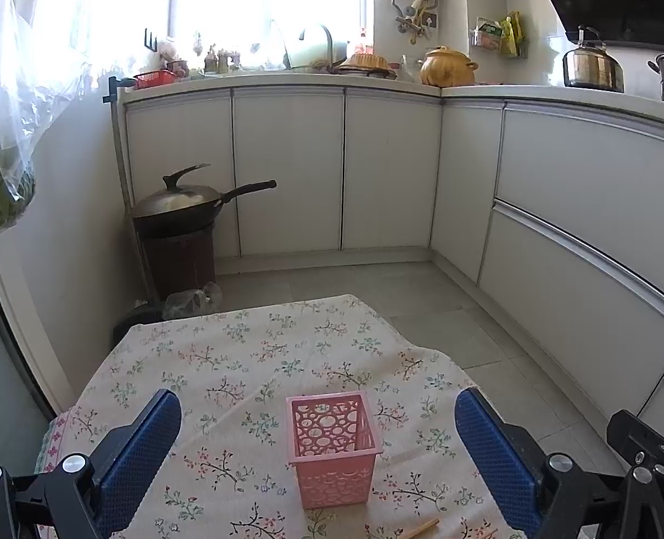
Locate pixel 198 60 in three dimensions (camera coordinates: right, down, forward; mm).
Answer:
(-669, -1102, 1411)

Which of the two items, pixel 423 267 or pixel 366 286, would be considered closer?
pixel 366 286

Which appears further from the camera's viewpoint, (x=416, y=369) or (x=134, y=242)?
(x=134, y=242)

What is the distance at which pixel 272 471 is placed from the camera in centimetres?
32.4

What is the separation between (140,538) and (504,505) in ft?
1.15

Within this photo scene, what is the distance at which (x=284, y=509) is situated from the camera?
0.28m

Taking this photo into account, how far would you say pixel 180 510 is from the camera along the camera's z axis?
0.26 metres

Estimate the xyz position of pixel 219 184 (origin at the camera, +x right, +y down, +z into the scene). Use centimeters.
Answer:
(-40.6, -31.9, 117.0)

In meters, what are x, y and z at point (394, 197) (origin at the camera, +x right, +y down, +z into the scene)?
(0.255, -0.296, 1.346)

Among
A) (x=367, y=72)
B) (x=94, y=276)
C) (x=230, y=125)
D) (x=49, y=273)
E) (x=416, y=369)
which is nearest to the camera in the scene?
(x=416, y=369)

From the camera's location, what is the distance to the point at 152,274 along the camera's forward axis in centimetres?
102.8

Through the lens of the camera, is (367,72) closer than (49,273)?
No

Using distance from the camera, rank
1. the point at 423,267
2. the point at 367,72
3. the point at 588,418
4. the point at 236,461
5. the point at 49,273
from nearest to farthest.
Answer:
the point at 236,461 → the point at 49,273 → the point at 588,418 → the point at 367,72 → the point at 423,267

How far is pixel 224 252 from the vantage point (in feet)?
4.24

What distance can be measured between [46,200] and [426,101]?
129.8 cm

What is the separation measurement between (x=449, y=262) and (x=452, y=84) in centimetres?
72.3

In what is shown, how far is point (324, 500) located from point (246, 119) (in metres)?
1.16

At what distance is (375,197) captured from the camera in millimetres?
1331

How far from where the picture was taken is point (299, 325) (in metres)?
0.58

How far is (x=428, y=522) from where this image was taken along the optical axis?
0.26 meters

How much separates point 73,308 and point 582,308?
1.25m

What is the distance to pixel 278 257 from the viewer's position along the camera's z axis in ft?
4.46

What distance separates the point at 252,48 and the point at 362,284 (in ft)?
4.41
